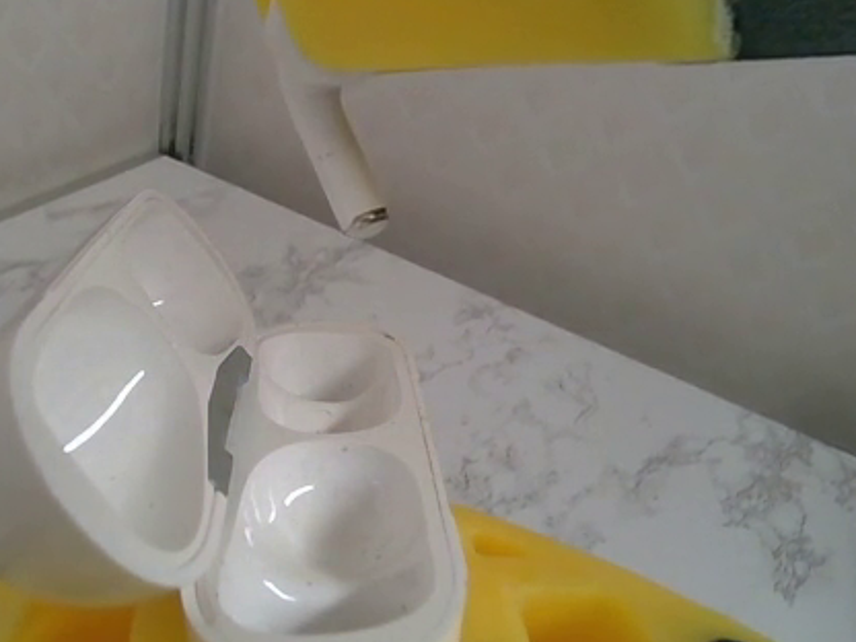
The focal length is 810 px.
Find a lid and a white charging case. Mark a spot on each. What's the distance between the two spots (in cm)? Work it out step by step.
Lid: at (83, 486), depth: about 5.6 cm
White charging case: at (311, 558), depth: about 6.6 cm
Offset across the image: about 1.8 cm
Depth offset = 6.6 - 5.6 = 1.0 cm
Straight-line distance = sqrt(offset across the image^2 + depth offset^2) = sqrt(1.8^2 + 1.0^2) = 2.1 cm
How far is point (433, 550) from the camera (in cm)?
6.3
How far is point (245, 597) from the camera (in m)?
0.061
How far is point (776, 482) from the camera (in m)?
0.542
